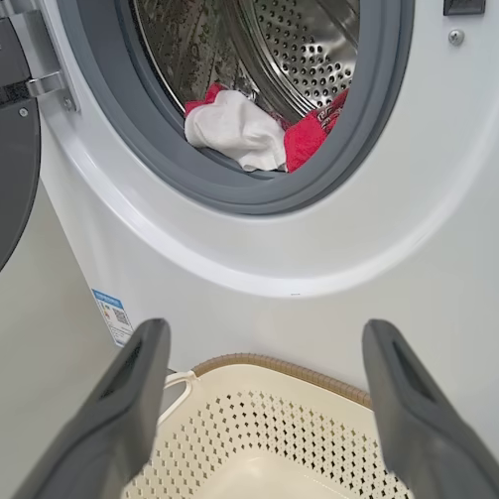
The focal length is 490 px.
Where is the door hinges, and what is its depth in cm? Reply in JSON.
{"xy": [39, 41], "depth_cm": 48.1}
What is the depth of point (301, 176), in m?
0.40
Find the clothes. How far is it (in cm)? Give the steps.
Location: (252, 132)
Opposite edges: (228, 157), (254, 103)
Span in the image = √((254 - 228)² + (157 - 103)²) = 60 px
Physical span ≈ 6.0 cm
Distance from the camera = focal length × physical span / span in the image = 490 × 6.0 / 60 = 49.0 cm
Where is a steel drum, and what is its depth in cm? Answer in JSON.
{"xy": [301, 27], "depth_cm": 71.6}
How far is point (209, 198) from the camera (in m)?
0.48
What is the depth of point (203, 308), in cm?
56.1
